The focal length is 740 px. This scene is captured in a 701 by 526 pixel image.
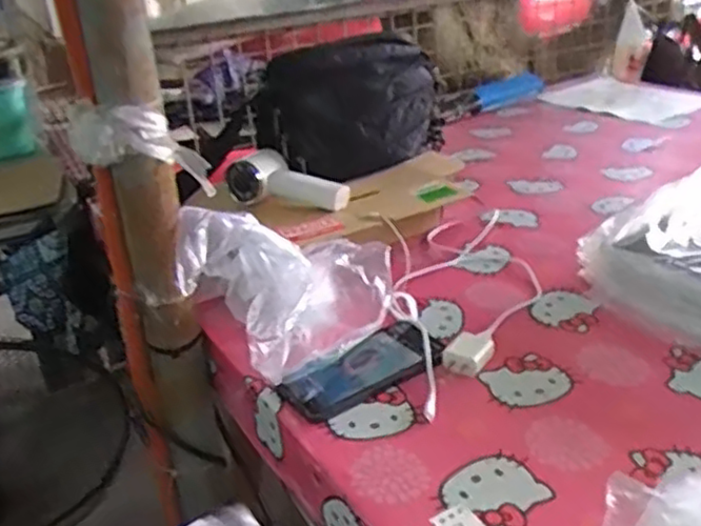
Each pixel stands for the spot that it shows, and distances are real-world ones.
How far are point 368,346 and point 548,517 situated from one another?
0.828 feet

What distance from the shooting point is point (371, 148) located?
3.195ft

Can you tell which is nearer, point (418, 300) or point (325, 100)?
point (418, 300)

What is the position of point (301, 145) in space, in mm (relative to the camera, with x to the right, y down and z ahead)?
(-65, -156, 980)

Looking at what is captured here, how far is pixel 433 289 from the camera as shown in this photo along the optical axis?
86.5 centimetres

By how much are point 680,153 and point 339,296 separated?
76.3 cm

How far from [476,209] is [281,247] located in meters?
0.38

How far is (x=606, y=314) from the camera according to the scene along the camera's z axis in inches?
31.17

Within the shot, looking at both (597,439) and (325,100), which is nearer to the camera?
(597,439)

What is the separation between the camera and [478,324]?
796 millimetres

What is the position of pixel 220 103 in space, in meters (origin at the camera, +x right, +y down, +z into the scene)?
(-0.288, -0.353, 1.626)

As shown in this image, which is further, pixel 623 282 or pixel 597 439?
pixel 623 282

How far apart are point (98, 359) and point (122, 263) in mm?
530

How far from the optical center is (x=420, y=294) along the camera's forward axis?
0.85m

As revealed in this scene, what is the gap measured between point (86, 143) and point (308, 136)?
33.0cm

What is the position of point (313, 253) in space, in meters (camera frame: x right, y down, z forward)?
(-0.042, -0.011, 0.825)

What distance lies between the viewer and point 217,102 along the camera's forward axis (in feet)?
5.29

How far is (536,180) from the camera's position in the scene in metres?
1.14

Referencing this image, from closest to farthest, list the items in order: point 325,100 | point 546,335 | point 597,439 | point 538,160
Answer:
1. point 597,439
2. point 546,335
3. point 325,100
4. point 538,160

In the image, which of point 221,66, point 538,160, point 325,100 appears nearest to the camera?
point 325,100

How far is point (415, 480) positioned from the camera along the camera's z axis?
0.59 meters

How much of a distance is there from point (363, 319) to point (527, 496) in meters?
0.26

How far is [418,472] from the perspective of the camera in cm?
59.9
